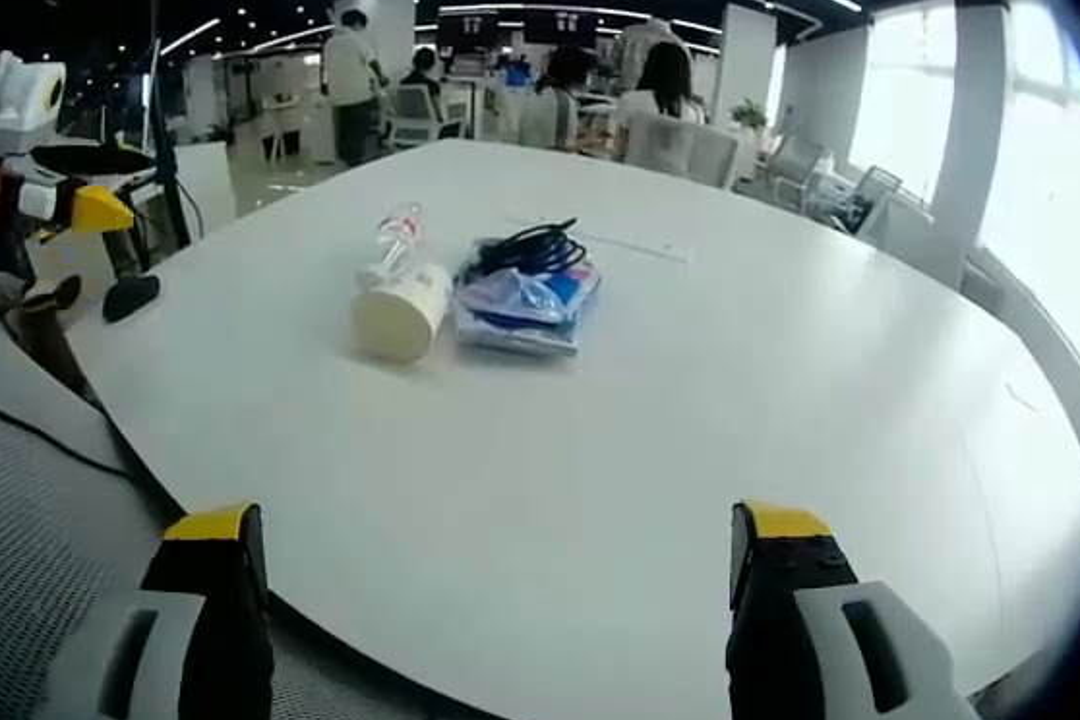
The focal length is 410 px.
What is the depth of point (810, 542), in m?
0.067
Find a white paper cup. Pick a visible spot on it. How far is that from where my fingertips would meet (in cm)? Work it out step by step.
Where the fingertips would meet: pixel (528, 498), depth ≈ 12.8 cm
White paper cup: pixel (397, 316), depth ≈ 31.8 cm
Forward = object depth - fingertip depth = 31.8 - 12.8 = 19.0 cm
Right of the fingertips ≈ -8.8 cm
Down from the fingertips ≈ -6.7 cm
Distance = sqrt(forward^2 + right^2 + down^2) = sqrt(19.0^2 + (-8.8)^2 + (-6.7)^2) = 22.0 cm
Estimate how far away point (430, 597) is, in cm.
18.1
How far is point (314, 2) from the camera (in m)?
4.000
